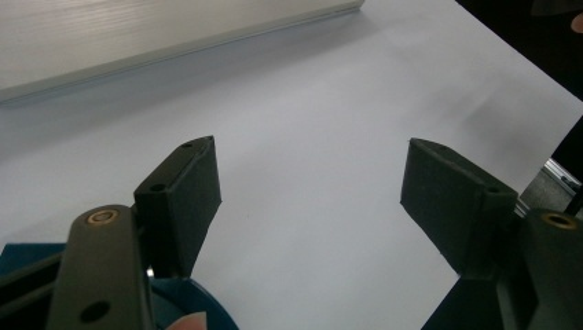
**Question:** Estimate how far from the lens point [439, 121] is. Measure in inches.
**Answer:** ~13.0 in

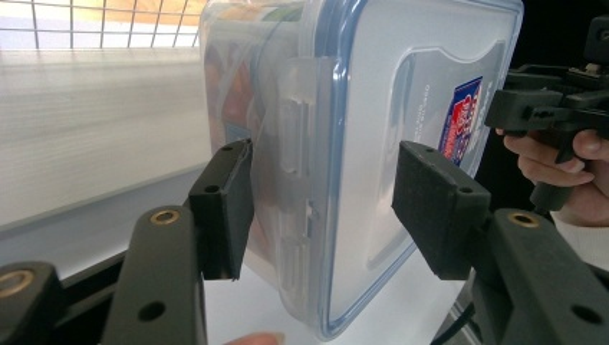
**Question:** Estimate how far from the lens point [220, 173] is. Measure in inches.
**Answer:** ~3.4 in

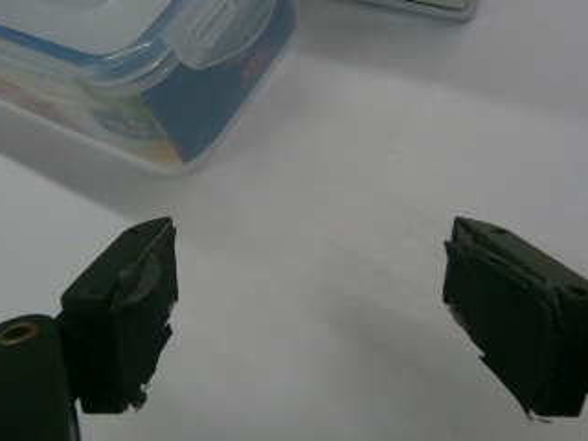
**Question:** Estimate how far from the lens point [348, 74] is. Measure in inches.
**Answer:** ~7.6 in

